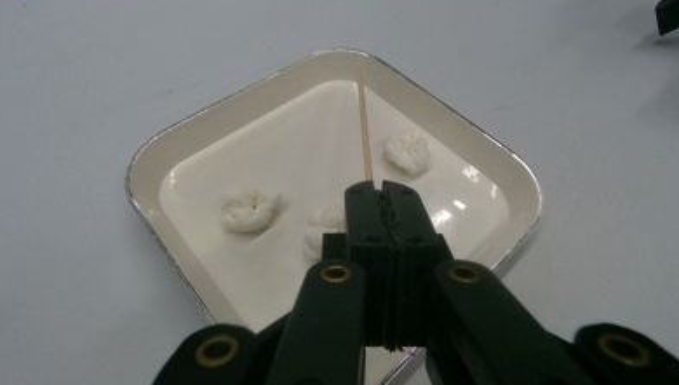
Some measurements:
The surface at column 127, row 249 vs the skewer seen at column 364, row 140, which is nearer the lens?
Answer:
the surface at column 127, row 249
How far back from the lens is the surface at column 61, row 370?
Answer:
~5.6 inches
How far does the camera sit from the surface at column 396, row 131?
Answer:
~8.3 inches
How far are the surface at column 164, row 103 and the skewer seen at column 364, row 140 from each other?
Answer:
~4.7 inches
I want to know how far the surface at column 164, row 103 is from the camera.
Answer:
~8.7 inches
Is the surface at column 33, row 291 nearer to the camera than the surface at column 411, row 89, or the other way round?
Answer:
the surface at column 33, row 291
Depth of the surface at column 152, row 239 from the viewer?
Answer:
~6.8 inches
